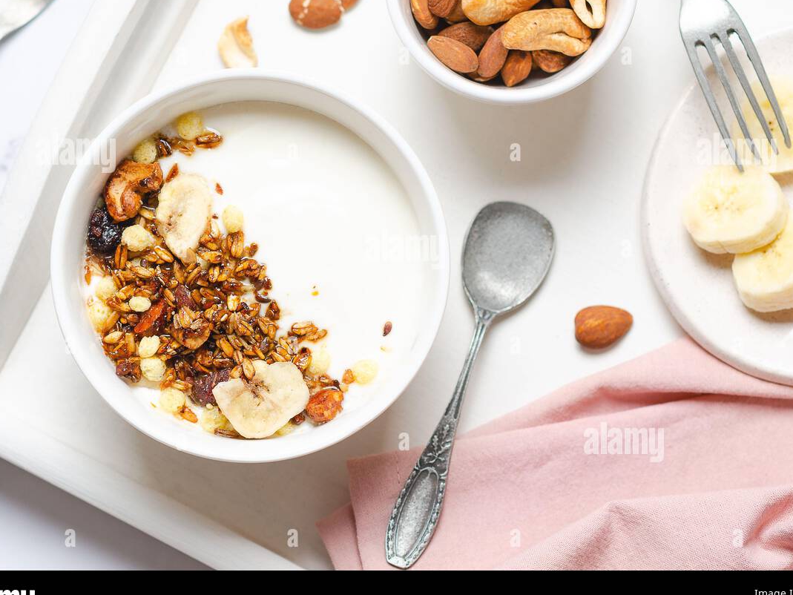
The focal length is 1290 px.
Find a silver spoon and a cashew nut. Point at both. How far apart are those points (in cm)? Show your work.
Silver spoon: pixel (492, 294), depth: about 48.0 cm
Cashew nut: pixel (547, 32), depth: about 44.8 cm
Difference across the image: about 9.3 cm
Depth difference = 48.0 - 44.8 = 3.2 cm
Straight-line distance = sqrt(difference across the image^2 + depth difference^2) = sqrt(9.3^2 + 3.2^2) = 9.8 cm
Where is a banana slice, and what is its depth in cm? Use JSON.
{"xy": [735, 209], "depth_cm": 47.0}
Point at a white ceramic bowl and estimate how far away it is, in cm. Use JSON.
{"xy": [155, 122], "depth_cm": 43.6}
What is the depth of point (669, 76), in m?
0.489
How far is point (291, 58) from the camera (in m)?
0.486
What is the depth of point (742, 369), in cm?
47.8
